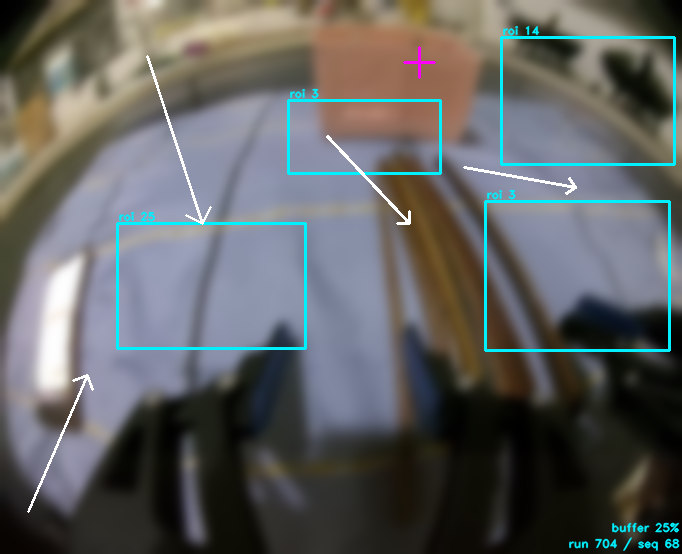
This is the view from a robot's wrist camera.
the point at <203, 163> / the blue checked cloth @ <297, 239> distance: 155mm
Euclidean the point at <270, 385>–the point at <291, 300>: 64mm
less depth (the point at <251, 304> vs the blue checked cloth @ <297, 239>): the point at <251, 304>
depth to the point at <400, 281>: 150mm
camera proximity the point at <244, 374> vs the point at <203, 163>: the point at <244, 374>
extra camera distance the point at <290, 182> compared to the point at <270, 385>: 119mm
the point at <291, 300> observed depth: 141mm
